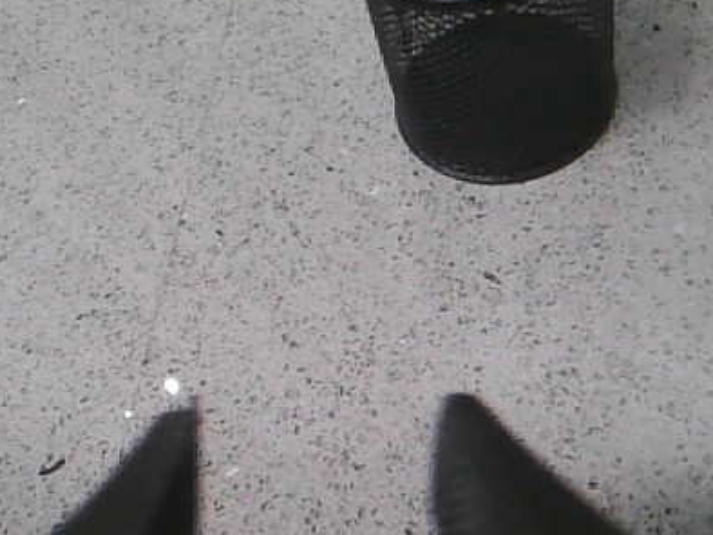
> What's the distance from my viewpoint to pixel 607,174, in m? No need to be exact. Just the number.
0.31
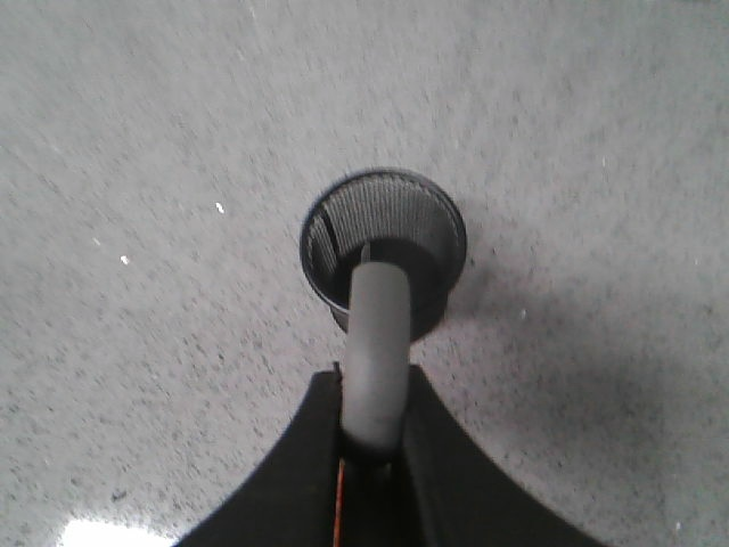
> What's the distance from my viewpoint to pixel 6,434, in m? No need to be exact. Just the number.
0.37
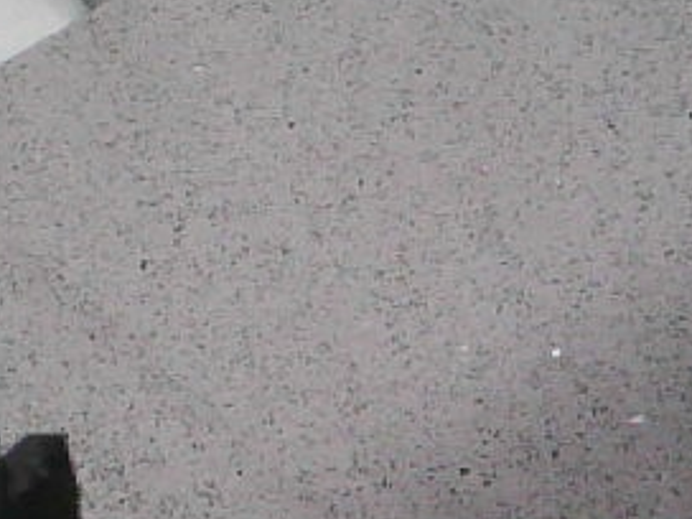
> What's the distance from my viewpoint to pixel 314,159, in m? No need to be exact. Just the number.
0.50
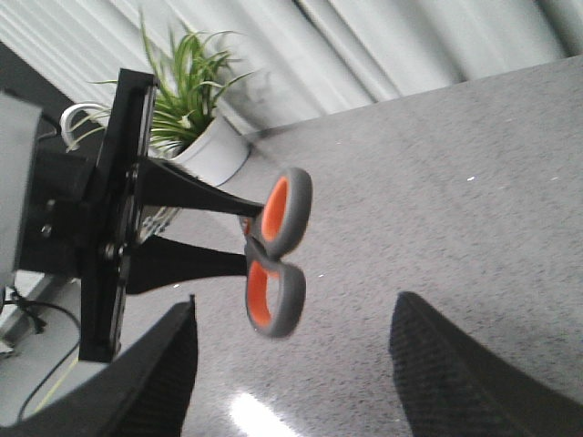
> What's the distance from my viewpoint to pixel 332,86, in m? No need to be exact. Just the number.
0.90
